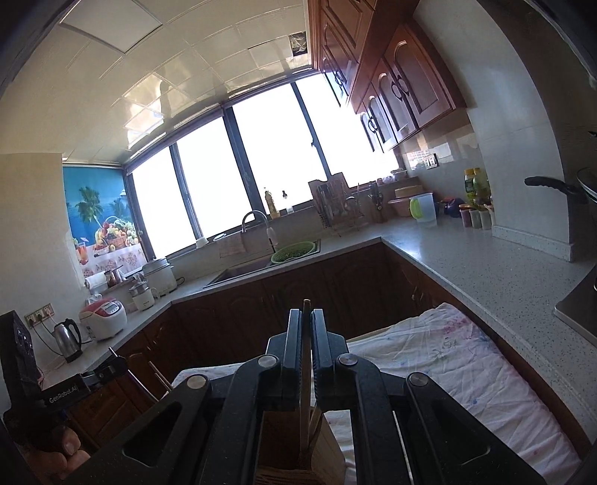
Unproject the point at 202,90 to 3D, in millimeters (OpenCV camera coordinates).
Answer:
(-840, -1385, 1414)

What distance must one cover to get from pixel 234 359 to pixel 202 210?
54.04 inches

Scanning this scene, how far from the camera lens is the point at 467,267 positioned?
50.8 centimetres

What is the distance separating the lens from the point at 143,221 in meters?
2.044

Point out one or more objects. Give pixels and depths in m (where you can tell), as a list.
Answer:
- floral cloth (466, 373): 0.276 m
- wooden chopstick (306, 373)
- wooden holder (295, 440)
- kettle (69, 336)

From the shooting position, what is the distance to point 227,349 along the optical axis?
1.439 meters

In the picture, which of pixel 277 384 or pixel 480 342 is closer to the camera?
pixel 277 384

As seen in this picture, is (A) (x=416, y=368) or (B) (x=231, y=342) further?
(B) (x=231, y=342)

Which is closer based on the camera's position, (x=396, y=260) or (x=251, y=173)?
(x=396, y=260)

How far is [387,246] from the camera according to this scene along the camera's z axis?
1.096 meters

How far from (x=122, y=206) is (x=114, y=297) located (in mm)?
1036

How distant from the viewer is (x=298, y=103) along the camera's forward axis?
5.644ft

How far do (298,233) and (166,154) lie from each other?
5.291 ft

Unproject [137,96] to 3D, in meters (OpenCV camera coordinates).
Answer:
(-1.188, -1.144, 1.010)

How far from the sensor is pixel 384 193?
1575 mm

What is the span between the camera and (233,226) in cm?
200.5

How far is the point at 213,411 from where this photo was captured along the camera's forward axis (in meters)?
0.061

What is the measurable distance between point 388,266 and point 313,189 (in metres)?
0.786
